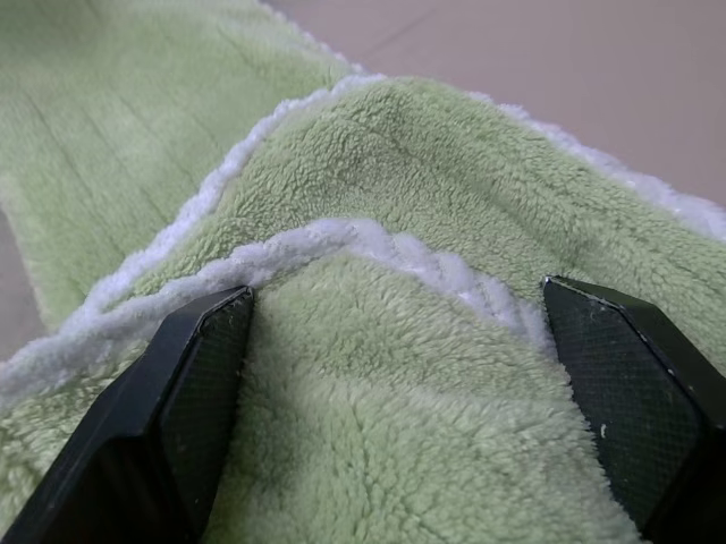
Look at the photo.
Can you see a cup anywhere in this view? No, there's no cup.
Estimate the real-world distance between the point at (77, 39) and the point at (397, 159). They're about 5.8 inches apart.
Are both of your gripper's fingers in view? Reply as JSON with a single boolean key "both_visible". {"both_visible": true}
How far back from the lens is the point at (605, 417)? 2.9 inches.
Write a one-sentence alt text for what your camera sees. Black gripper fingers on either side of fluffy, pale green fabric with white edging, on a plain surface.
